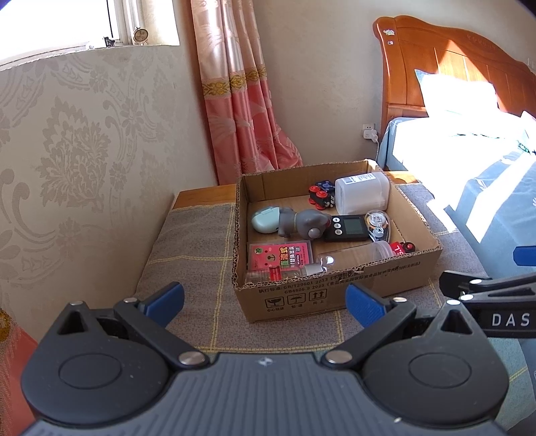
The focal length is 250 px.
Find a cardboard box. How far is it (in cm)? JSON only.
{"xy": [406, 277], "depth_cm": 26.8}
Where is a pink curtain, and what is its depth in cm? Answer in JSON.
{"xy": [241, 100], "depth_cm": 82.4}
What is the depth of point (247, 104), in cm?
87.0
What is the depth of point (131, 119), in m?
0.376
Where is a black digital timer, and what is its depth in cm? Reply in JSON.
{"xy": [348, 227], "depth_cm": 36.7}
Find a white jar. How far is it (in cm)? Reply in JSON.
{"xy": [361, 195], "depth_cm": 37.5}
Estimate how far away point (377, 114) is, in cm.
137.3
